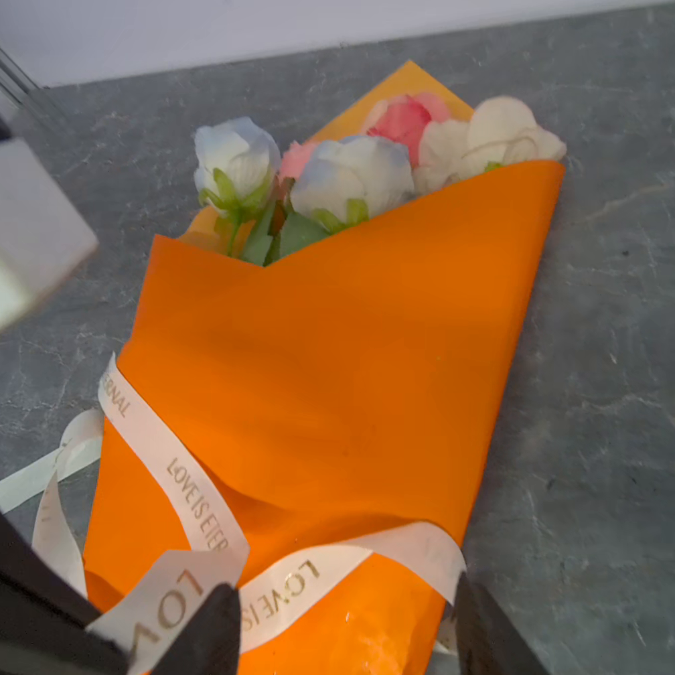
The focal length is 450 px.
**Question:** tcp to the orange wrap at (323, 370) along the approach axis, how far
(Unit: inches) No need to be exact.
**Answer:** 7 in from the fingertips.

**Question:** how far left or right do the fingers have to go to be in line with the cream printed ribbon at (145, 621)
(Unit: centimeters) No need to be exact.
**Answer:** 6 cm left, roughly.

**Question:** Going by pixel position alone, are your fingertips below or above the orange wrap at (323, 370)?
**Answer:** In the picture, the fingertips are below the orange wrap at (323, 370).

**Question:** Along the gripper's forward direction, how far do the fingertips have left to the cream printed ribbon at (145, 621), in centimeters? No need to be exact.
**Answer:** The cream printed ribbon at (145, 621) is 2 cm ahead.

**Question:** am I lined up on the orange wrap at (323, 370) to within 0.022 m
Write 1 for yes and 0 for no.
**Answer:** 0

